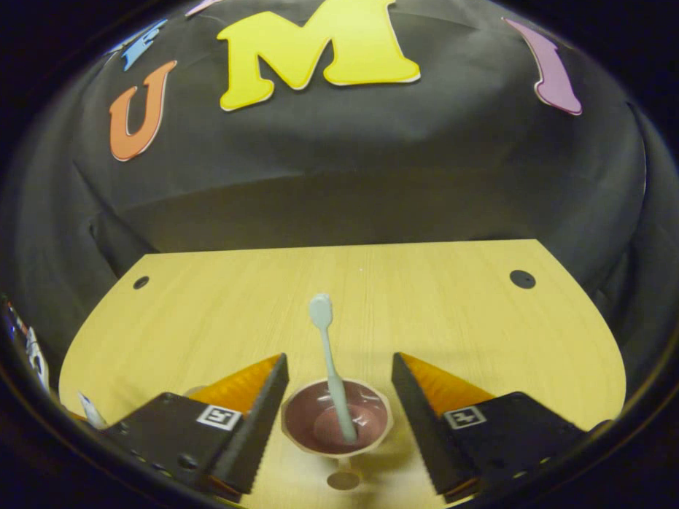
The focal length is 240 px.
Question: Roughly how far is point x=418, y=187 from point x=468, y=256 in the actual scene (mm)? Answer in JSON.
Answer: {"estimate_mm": 171}

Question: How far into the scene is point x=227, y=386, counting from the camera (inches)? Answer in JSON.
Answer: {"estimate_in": 3.6}

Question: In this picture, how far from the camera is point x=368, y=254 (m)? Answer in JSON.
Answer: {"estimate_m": 0.456}

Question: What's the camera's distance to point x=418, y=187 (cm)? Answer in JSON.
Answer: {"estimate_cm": 39.4}

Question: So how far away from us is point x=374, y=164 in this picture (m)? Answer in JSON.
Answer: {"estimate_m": 0.376}

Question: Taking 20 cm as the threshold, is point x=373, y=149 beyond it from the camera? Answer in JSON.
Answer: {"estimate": true}

